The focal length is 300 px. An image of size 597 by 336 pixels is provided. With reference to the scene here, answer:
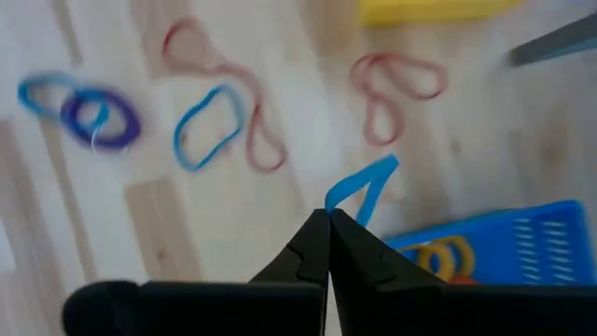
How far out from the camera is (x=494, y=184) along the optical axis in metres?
0.272

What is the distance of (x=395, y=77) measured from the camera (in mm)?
262

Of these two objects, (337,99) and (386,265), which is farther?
(337,99)

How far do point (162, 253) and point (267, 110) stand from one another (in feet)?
0.464

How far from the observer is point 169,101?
241 millimetres

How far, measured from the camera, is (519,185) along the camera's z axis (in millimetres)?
275

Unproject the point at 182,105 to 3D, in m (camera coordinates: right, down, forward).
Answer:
(-0.094, -0.052, 0.242)

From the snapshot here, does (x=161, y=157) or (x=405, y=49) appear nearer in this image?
(x=161, y=157)

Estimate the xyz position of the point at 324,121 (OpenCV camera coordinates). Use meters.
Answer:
(0.021, -0.040, 0.255)

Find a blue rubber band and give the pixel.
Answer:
(364, 191)

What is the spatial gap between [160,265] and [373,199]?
182 mm

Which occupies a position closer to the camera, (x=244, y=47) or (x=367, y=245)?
(x=367, y=245)

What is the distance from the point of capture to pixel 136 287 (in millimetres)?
35

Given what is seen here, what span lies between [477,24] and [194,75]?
25.3 cm

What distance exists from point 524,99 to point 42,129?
40.8cm

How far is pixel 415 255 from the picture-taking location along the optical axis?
0.258m

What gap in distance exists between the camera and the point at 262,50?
0.820ft

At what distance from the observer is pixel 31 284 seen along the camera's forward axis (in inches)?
8.99
